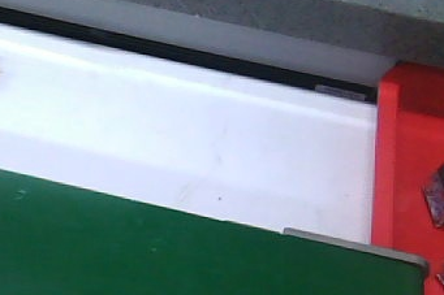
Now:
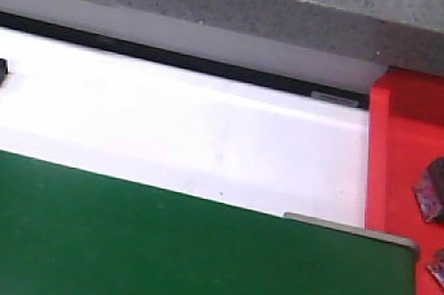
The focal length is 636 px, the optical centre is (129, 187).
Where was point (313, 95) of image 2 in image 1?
[316, 88]
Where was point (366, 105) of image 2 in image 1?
[374, 100]
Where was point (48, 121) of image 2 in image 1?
[37, 123]
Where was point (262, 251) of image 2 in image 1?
[261, 273]
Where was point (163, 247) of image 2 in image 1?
[155, 271]
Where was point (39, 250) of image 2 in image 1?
[24, 276]
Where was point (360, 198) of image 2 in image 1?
[366, 201]
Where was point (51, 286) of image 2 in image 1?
out of view
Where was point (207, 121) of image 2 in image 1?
[205, 120]
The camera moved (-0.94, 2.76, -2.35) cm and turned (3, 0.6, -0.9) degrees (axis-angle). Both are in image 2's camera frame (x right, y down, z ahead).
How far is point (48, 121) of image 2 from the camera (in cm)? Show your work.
In image 1: (37, 123)
Lens distortion: small
Corrected for the turn = (37, 123) rotated by (-3, -0.6, 0.9) degrees = (31, 155)
Parallax in y = 155 - 121 = 34 px
Pixels from centre = 155 - 187 = -32 px
Depth = (focal length * move down - pixels from centre * move ahead) / parallax = (636 * 2.76 - (-32) * (-2.35)) / 34 = (1755.36 - 75.2) / 34 = 1680.16 / 34 = 49.4 cm
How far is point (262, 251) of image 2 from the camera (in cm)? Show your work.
In image 1: (261, 273)
Lens distortion: small
Corrected for the turn = (261, 273) rotated by (-3, -0.6, 0.9) degrees = (254, 309)
Parallax in y = 309 - 251 = 58 px
Pixels from centre = 309 - 187 = 122 px
Depth = (focal length * move down - pixels from centre * move ahead) / parallax = (636 * 2.76 - 122 * (-2.35)) / 58 = (1755.36 - (-286.7)) / 58 = 2042.06 / 58 = 35.2 cm
